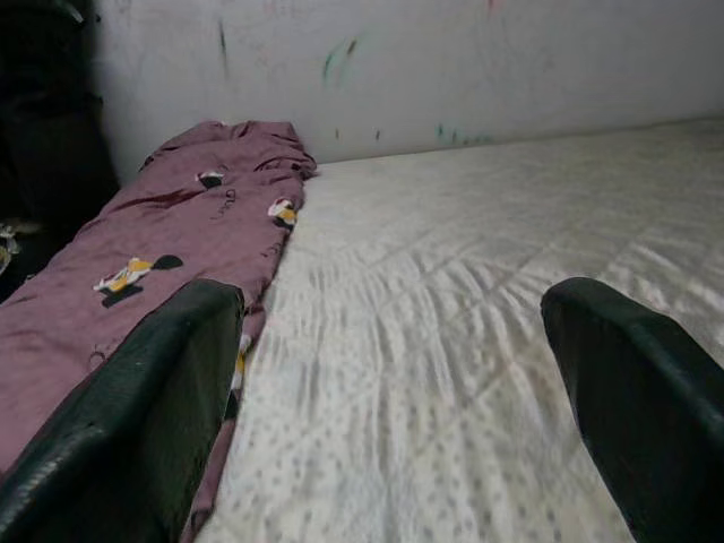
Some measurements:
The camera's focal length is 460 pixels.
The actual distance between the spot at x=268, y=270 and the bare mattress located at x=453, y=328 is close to 30cm.
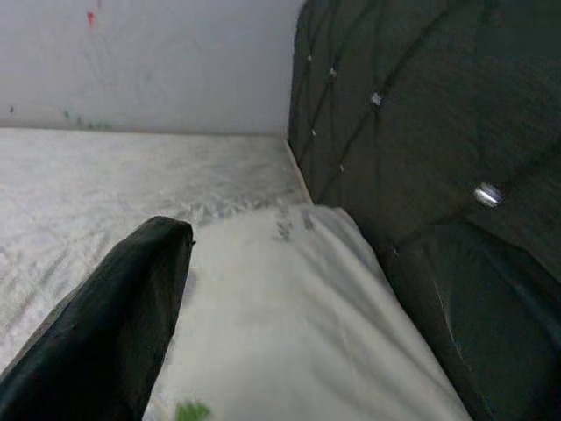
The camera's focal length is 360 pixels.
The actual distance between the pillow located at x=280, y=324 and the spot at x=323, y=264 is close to 11cm.
